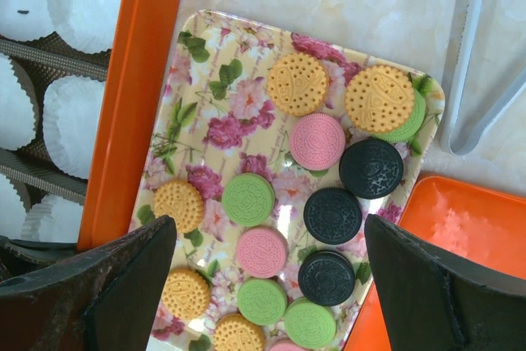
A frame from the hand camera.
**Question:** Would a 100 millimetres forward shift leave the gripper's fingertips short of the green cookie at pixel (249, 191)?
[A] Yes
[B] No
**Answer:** B

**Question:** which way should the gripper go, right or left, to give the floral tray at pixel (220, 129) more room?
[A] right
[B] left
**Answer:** A

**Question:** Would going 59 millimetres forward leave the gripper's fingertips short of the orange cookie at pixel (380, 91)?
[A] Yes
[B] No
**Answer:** A

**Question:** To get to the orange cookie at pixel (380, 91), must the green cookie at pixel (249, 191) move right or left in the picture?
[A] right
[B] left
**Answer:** A

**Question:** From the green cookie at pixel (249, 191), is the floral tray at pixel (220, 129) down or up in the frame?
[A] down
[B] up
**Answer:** B

